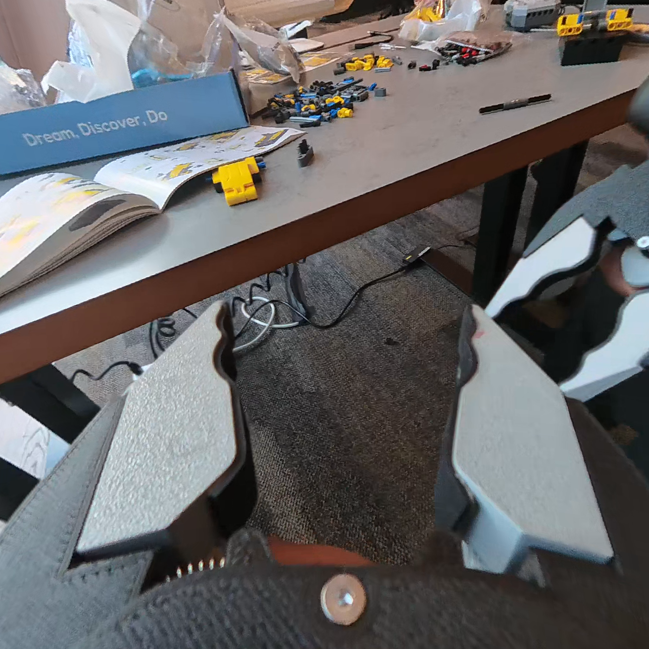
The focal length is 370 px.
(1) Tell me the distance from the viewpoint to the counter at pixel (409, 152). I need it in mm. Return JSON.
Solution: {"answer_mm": 325}
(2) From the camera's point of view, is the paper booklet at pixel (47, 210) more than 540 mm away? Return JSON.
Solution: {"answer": false}
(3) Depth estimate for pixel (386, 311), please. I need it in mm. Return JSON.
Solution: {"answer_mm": 1180}
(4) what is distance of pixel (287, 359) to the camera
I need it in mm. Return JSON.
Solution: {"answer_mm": 1110}
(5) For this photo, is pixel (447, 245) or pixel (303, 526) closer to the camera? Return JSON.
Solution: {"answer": "pixel (303, 526)"}
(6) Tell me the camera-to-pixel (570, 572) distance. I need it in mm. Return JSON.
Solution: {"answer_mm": 53}
